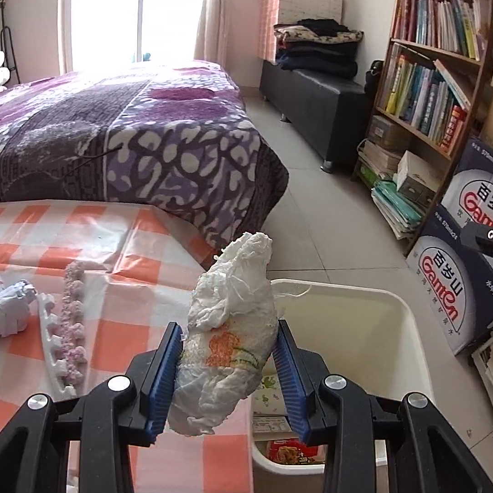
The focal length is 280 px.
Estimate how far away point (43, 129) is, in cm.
46.8
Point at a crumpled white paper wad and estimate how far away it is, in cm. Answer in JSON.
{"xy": [233, 306], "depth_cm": 10.6}
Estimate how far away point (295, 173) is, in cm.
114.0
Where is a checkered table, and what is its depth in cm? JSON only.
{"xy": [5, 233], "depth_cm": 35.5}
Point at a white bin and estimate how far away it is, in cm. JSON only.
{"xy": [392, 299], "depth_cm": 33.9}
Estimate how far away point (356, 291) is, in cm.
34.2
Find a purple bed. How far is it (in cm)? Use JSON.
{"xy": [96, 142], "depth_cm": 43.9}
